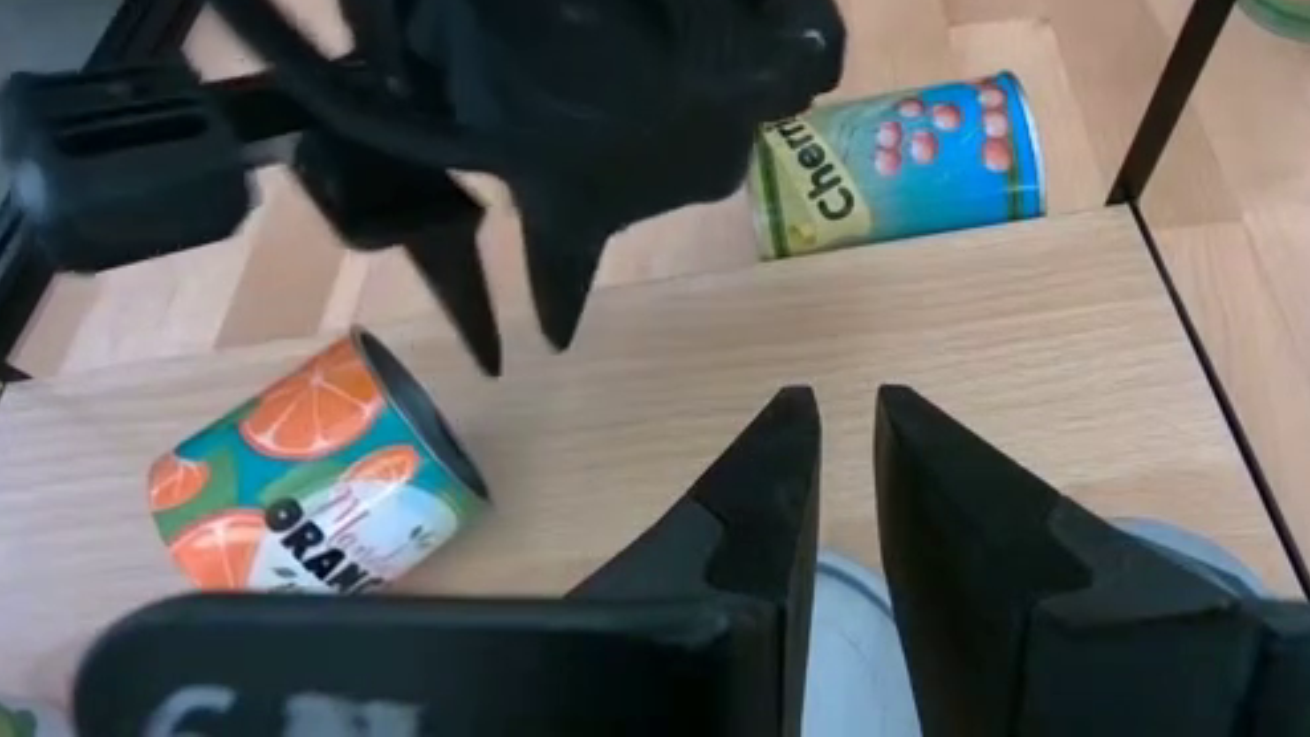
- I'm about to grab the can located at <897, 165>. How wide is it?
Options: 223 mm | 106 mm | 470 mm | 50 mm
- 50 mm
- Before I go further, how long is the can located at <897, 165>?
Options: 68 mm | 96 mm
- 96 mm
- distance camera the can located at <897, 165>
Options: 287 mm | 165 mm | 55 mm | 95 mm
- 287 mm
